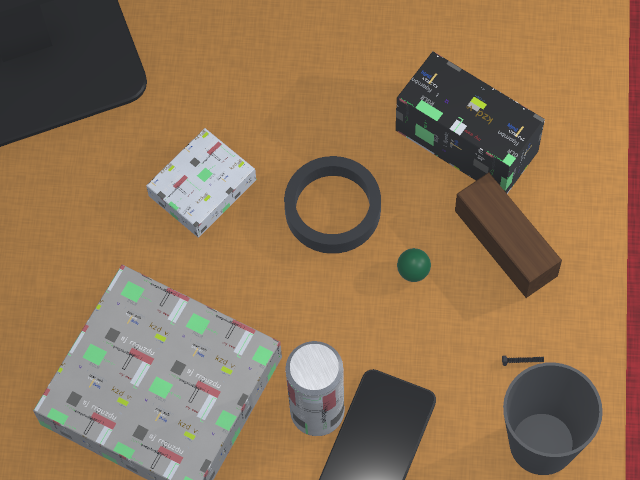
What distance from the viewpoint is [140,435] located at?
5.850ft

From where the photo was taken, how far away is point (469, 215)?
6.179 feet

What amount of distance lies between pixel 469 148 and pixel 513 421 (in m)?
0.280

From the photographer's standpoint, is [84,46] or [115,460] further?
[84,46]

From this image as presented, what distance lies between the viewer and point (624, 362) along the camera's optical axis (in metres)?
1.852

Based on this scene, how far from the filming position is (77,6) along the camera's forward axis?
79.18 inches

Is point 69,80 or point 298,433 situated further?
point 69,80

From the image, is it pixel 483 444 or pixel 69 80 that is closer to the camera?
pixel 483 444

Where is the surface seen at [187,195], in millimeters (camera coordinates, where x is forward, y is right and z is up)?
(1901, -135, 45)

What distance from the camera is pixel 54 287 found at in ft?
6.218

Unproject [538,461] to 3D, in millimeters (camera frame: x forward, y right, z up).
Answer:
(1739, 203, -206)

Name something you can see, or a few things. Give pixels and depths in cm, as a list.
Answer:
- box (201,182): 190.7 cm

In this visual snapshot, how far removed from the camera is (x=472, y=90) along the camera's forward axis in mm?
1887

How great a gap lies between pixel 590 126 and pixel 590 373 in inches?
10.72

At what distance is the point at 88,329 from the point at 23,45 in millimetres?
338

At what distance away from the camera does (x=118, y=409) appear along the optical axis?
1.794 metres

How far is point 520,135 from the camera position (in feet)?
6.124

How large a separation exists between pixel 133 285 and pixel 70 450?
17.2 centimetres
